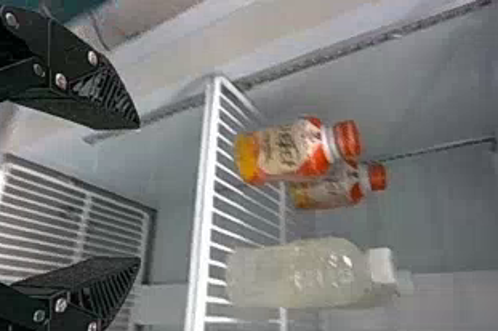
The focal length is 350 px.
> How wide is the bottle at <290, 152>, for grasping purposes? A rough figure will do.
6 centimetres
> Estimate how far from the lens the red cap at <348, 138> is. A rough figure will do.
35 centimetres
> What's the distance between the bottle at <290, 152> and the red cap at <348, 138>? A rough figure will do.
6 centimetres
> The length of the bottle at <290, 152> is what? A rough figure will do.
13 centimetres
